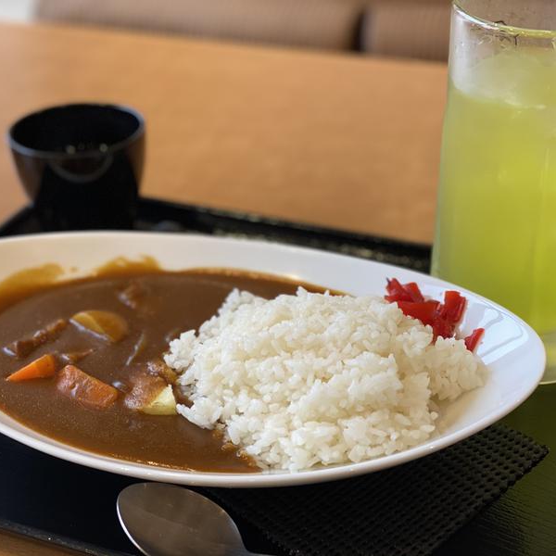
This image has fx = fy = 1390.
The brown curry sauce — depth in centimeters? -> 64.6 centimeters
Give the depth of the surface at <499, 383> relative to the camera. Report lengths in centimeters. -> 59.5 centimeters
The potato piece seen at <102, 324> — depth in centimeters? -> 66.8 centimeters
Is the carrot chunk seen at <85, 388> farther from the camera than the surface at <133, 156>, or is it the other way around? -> the surface at <133, 156>
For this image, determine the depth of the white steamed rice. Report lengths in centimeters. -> 59.5 centimeters
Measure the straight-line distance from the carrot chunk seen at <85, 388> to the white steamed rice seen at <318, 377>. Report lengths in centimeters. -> 10.7 centimeters
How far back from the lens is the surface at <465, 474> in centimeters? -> 59.3 centimeters
